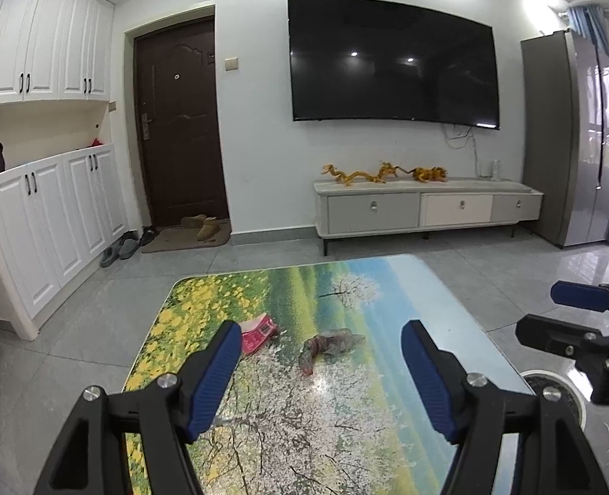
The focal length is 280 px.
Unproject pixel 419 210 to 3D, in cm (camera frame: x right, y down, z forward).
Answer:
(72.6, -23.5, 166.3)

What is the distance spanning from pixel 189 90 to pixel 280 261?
1760mm

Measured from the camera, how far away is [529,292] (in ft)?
3.727

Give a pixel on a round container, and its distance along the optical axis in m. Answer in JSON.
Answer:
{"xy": [541, 379], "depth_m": 0.444}

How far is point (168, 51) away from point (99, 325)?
2328mm

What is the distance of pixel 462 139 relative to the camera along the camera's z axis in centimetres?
174.9

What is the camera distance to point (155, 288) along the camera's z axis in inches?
59.36

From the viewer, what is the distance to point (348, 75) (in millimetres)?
1508

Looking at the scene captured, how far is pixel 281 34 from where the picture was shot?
1.439 m

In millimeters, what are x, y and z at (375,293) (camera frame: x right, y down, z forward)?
(137, 89, 524)

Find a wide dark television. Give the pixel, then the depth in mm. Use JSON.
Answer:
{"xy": [393, 61], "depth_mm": 1467}

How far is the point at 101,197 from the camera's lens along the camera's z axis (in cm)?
186.5

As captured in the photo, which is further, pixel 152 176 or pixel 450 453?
pixel 152 176

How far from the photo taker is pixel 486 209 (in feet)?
5.487

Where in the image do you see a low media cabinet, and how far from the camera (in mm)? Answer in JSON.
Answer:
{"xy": [423, 209], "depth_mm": 1659}

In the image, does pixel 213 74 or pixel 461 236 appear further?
pixel 213 74

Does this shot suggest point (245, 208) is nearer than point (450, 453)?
No

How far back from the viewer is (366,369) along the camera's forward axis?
35.7cm

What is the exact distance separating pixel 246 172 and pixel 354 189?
2.418 ft

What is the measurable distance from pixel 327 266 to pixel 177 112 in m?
2.317
